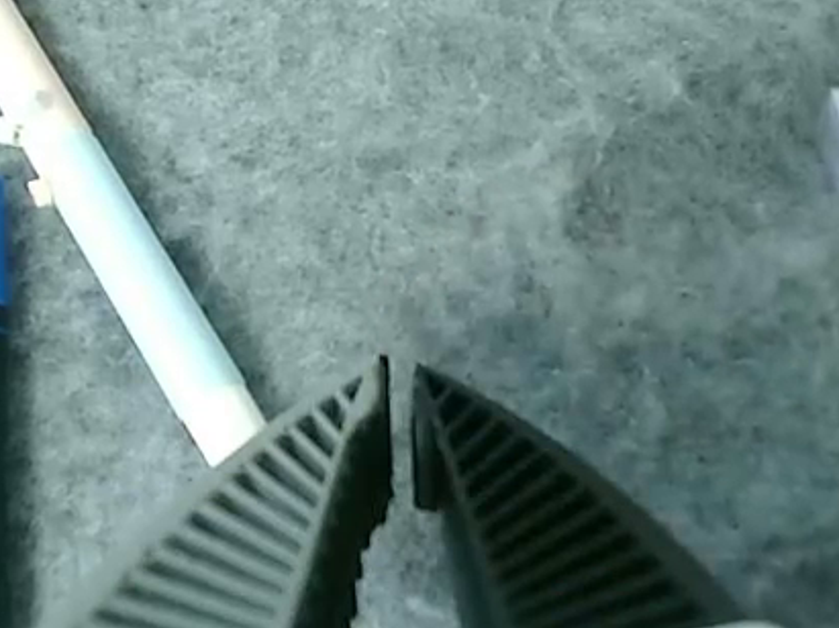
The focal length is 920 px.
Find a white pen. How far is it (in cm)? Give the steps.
Pixel: (64, 151)
Edges: (32, 190), (103, 147)
Apparent span = √((103 - 32)² + (190 - 147)²) = 83 px
Real span ≈ 1.6 cm
Depth = focal length × real span / apparent span = 920 × 1.6 / 83 = 17.7 cm
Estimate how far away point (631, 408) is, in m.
0.158
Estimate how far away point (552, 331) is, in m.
0.164
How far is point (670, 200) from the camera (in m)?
0.167
